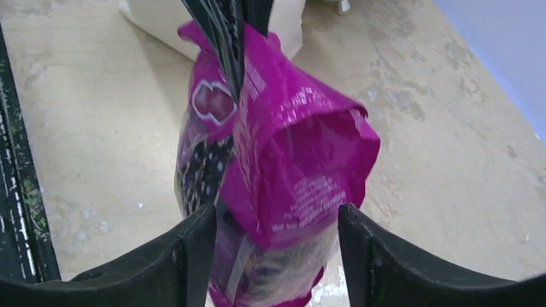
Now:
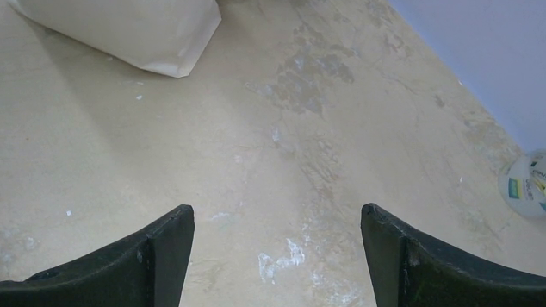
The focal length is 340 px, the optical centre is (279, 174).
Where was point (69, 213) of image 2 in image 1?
[140, 205]
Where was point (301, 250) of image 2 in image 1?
hidden
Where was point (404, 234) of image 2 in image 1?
on the gripper
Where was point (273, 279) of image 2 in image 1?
[319, 305]
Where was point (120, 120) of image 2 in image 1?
hidden
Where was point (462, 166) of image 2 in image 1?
[530, 223]
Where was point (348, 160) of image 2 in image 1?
[409, 198]
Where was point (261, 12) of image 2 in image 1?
[341, 42]
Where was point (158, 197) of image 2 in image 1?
hidden
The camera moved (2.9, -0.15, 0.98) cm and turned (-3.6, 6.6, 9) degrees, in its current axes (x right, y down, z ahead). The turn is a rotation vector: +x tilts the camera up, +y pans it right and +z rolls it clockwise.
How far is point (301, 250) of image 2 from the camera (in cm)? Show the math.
In image 1: hidden, so can't triangulate
Estimated depth ~ 40.8 cm
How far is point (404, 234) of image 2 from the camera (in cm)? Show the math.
In image 1: it moves with the camera, so can't triangulate
Estimated depth ~ 10.4 cm
